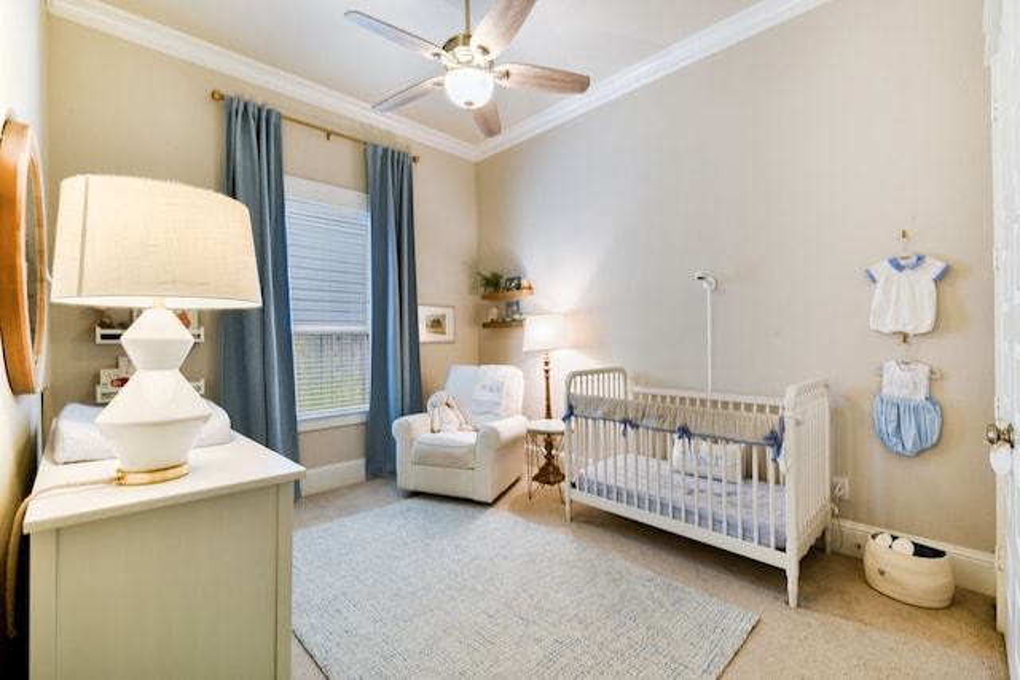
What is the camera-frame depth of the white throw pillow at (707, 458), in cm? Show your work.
Edge pixels: (671, 458), (744, 466)
True size across the view ≈ 39.8 cm
Apparent size = √((744 - 671)² + (466 - 458)²) = 73 px
Focal length ≈ 450 px
Distance = focal length · true size / apparent size = 450 · 39.8 / 73 = 245.3 cm
